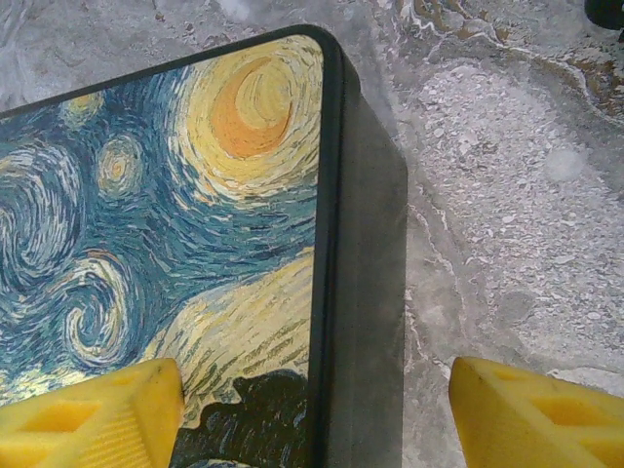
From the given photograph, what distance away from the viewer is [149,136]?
11.4 centimetres

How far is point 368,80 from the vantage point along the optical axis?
178mm

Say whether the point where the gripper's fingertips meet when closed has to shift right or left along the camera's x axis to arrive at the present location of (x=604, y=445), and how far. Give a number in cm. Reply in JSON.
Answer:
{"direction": "right", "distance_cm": 4.4}

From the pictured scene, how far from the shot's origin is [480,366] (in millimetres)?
84

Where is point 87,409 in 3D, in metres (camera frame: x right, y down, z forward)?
(-0.043, 0.033, 0.071)

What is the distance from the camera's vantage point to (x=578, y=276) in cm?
13.0

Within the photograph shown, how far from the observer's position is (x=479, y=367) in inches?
3.30

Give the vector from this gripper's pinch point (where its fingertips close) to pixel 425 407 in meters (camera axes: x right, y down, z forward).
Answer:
(0.042, 0.031, 0.051)

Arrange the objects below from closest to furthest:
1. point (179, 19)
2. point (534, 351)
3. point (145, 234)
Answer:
point (145, 234), point (534, 351), point (179, 19)

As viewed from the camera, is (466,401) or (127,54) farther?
(127,54)

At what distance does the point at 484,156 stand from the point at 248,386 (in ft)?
0.402

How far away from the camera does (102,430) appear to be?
0.204 ft

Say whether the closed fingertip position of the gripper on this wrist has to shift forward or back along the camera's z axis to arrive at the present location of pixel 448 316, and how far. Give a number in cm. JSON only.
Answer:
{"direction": "forward", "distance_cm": 5.3}

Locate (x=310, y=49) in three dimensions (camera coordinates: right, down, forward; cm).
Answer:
(-0.1, -4.8, 10.0)

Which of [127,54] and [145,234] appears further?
[127,54]

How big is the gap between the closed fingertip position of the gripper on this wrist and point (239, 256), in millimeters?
36

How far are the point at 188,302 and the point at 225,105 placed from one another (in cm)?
5.5

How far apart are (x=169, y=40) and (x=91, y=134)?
6.02 inches

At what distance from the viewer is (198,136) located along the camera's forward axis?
0.108m

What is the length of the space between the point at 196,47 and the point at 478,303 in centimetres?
21.2

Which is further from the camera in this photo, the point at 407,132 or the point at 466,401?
the point at 407,132

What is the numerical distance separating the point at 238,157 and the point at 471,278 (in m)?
0.099

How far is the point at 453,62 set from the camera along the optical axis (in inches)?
6.33

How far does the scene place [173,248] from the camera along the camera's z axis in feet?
0.346

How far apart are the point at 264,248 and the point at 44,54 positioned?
344 millimetres

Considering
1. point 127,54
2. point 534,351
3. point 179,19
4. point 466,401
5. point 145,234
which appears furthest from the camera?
point 127,54

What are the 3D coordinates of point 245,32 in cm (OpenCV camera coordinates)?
(-3.9, -11.4, 21.4)
